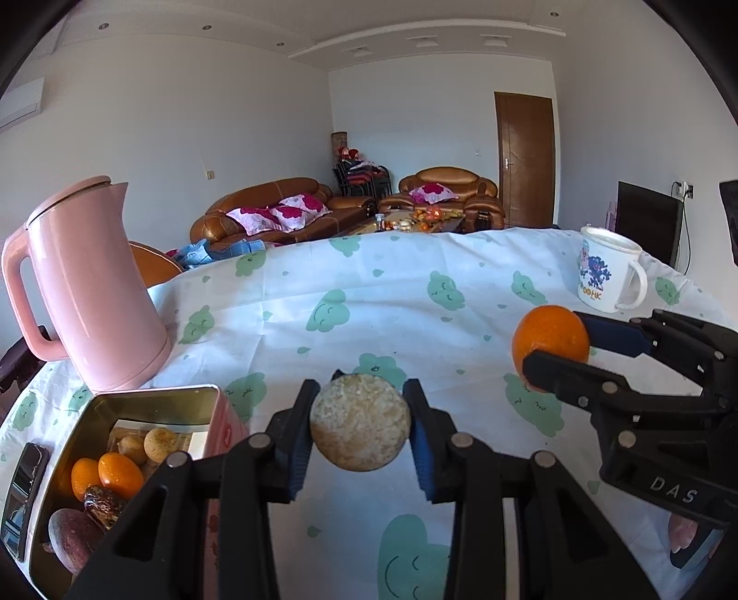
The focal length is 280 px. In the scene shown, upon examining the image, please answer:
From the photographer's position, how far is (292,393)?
22.0 cm

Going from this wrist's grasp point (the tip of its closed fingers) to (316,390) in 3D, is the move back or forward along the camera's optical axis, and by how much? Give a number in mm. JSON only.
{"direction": "back", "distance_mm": 21}

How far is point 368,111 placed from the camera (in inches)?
140.54

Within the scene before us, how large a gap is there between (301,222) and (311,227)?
4.19 inches

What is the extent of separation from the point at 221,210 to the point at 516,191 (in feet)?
12.56

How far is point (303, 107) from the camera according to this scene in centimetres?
318.0

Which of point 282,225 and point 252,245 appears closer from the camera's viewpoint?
point 252,245

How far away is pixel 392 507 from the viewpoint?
13.4cm

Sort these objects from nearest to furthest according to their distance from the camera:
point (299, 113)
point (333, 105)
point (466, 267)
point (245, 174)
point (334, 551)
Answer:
point (334, 551)
point (466, 267)
point (245, 174)
point (299, 113)
point (333, 105)

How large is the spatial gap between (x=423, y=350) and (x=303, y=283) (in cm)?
17.5

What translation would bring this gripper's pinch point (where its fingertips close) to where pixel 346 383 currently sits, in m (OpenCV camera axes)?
(-0.005, -0.012, -0.035)

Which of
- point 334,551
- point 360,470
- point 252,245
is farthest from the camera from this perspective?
point 252,245

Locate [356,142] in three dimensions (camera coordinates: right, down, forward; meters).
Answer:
(-0.079, -2.761, 3.905)

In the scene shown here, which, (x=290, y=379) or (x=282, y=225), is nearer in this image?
(x=290, y=379)

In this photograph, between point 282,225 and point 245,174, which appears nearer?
point 282,225

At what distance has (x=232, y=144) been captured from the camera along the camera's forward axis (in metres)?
2.39

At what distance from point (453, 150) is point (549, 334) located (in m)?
4.28

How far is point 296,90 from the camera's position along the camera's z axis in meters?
2.96

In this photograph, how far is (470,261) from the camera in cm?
35.6

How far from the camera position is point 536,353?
111mm

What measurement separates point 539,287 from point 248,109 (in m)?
3.50

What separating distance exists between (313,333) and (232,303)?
124mm

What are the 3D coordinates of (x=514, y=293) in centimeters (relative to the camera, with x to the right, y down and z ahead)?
(20.4, -2.9, 33.5)

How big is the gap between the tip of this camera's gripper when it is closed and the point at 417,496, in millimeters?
78

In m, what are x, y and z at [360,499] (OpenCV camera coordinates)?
(0.000, 0.107, 0.140)

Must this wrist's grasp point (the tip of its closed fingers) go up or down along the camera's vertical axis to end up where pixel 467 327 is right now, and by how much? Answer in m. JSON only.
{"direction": "up", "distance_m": 0.023}

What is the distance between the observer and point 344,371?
9.49 inches
